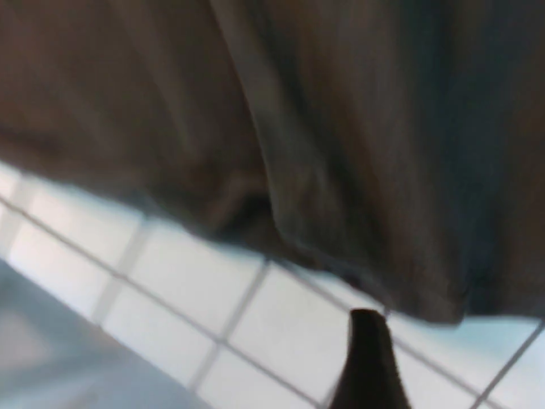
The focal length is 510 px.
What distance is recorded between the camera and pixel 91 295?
22.7 centimetres

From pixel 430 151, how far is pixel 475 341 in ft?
0.257

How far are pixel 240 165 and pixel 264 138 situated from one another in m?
0.016

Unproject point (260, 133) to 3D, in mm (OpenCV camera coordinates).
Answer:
(-4, -25, 185)

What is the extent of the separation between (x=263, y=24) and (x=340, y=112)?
1.56 inches

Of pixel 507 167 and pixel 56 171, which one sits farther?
pixel 56 171

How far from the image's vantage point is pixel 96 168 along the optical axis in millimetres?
206

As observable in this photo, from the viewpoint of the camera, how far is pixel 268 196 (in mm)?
195

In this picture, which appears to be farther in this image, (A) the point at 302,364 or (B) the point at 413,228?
(A) the point at 302,364

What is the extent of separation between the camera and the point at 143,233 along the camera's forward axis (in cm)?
21.4

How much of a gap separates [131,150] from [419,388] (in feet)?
0.484

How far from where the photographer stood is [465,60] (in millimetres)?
168

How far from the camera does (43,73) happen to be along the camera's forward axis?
0.662ft

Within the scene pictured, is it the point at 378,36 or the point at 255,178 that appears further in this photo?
the point at 255,178

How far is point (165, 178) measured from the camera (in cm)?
20.0

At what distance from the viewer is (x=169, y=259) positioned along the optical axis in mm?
215

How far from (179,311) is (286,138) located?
0.089m

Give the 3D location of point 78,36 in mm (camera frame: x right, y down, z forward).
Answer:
(-71, -61, 194)

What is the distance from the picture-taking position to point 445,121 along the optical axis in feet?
0.564

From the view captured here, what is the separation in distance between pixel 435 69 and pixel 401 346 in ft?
0.347

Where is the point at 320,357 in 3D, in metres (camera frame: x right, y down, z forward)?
(0.020, 0.063, 0.212)
